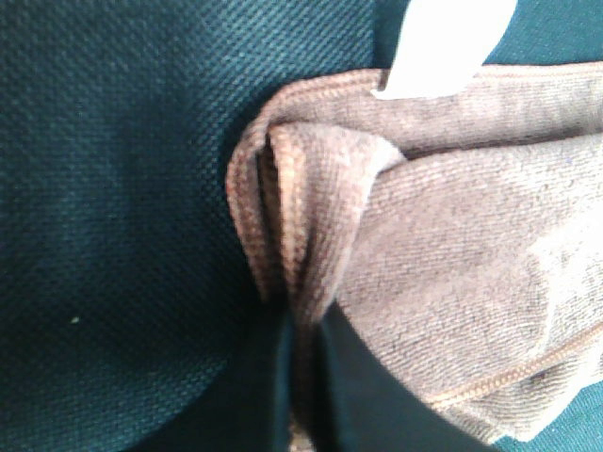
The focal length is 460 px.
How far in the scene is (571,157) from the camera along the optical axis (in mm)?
167

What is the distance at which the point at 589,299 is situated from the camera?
0.183 metres

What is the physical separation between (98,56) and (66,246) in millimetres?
38

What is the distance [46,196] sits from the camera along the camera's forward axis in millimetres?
91

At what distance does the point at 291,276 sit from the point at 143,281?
0.033 metres

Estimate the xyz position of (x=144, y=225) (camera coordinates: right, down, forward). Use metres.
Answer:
(-0.034, 0.004, 0.101)

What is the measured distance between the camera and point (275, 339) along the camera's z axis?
9.2 centimetres

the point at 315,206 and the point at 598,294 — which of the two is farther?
the point at 598,294

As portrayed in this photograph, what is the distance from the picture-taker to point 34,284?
0.303 feet

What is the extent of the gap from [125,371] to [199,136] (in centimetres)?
5.5

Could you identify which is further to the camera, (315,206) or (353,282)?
(353,282)

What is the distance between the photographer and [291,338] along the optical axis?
10.0 centimetres

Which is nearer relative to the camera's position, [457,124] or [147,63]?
[147,63]

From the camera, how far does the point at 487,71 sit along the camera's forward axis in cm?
14.9

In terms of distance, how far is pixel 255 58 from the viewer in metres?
0.109

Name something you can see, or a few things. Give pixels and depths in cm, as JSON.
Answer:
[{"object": "tag", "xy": [443, 48], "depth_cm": 12.6}]

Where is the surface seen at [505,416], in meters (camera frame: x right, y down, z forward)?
(0.072, 0.074, 0.165)

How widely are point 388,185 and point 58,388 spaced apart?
0.091 m
